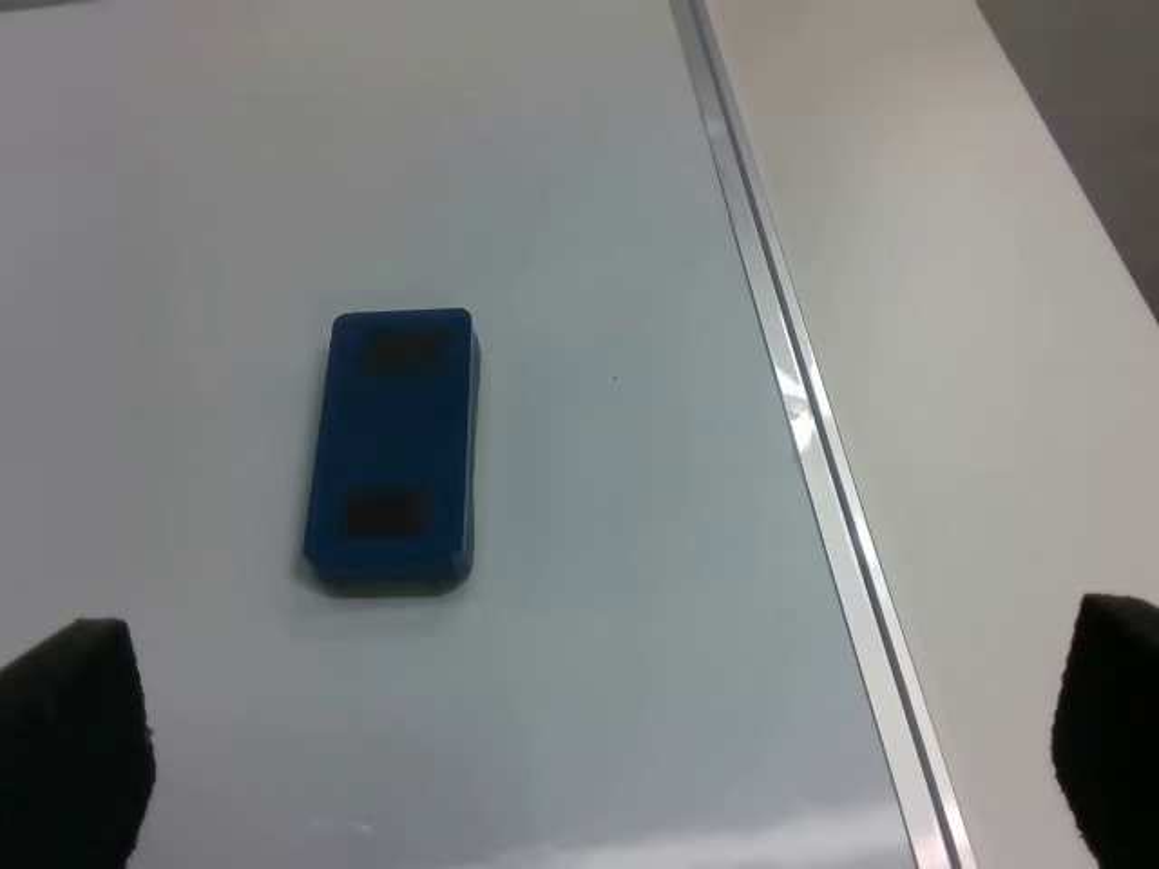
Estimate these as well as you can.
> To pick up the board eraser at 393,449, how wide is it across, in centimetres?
Roughly 5.7 centimetres.
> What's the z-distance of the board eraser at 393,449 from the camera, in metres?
Roughly 0.397 metres.
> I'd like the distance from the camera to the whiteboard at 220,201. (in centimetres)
Roughly 50.8 centimetres.
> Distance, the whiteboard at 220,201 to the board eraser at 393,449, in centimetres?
Roughly 18.6 centimetres.
